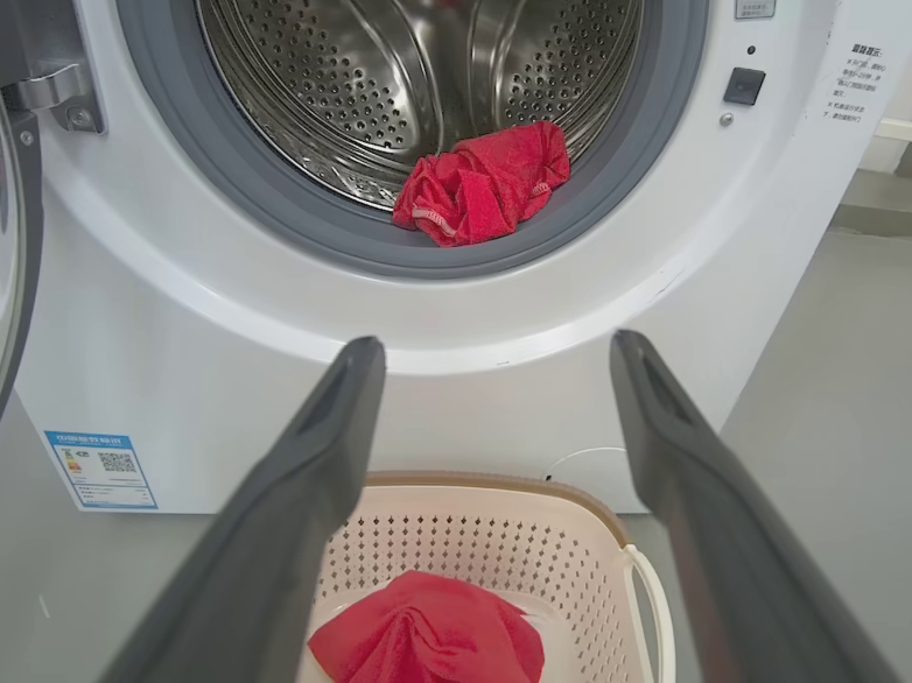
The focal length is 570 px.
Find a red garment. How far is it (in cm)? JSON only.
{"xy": [476, 189], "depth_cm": 40.9}
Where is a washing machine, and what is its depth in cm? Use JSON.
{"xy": [134, 49], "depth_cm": 30.4}
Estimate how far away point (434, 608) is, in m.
0.38
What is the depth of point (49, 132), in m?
0.32
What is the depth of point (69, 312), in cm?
37.6
